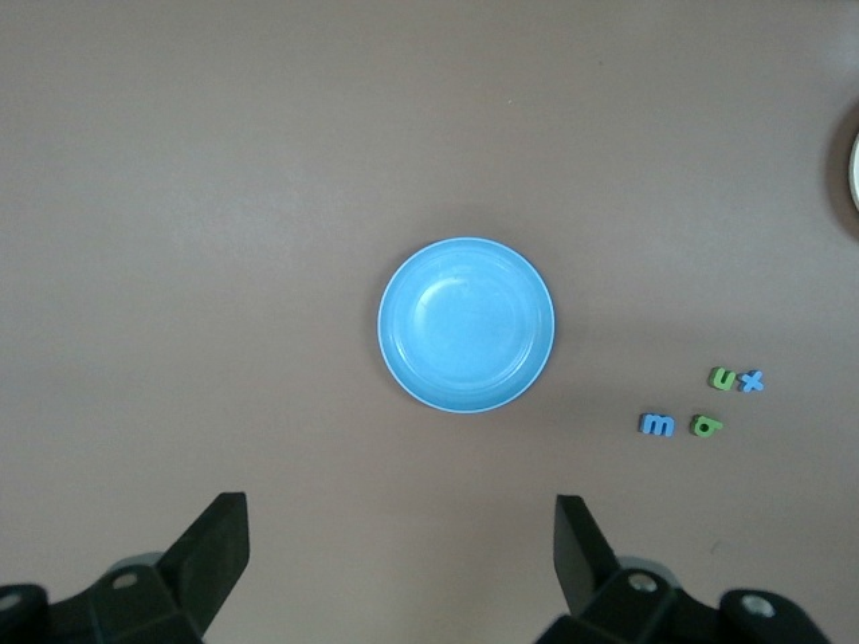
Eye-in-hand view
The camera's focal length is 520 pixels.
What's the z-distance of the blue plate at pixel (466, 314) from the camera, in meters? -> 0.606 meters, roughly.
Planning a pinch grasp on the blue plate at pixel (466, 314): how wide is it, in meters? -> Something like 0.197 meters.
